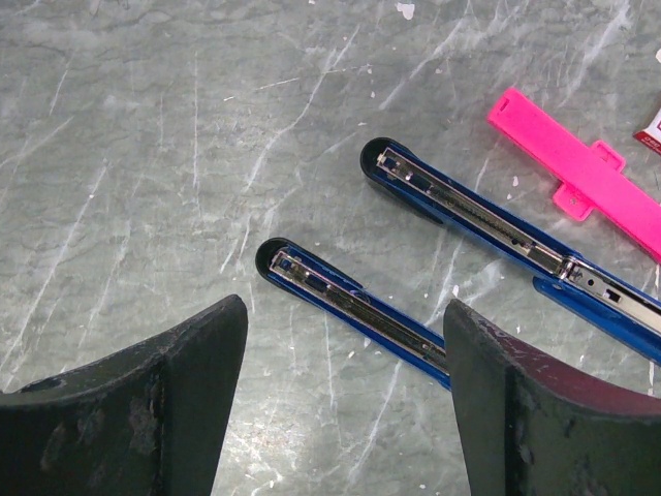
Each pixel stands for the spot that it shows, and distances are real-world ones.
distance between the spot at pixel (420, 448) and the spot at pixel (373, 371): 2.4 inches.
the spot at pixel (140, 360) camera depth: 3.6 inches.
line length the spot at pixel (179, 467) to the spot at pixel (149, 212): 9.1 inches.
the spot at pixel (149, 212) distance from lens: 11.9 inches.
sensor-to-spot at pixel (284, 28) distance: 11.8 inches.
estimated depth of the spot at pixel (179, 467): 3.8 inches.
